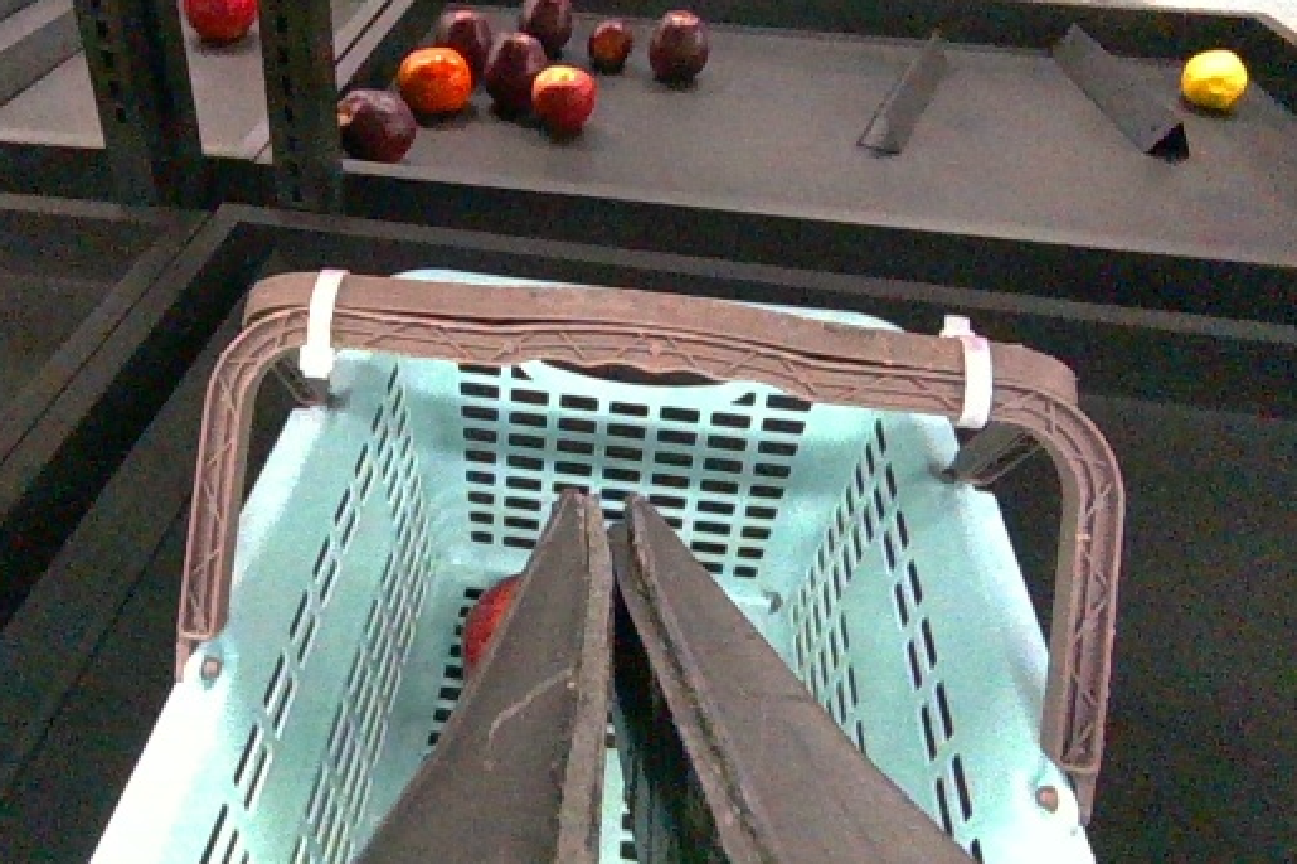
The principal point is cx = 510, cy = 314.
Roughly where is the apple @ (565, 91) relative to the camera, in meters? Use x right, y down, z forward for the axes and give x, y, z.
(0.062, -0.247, 1.142)
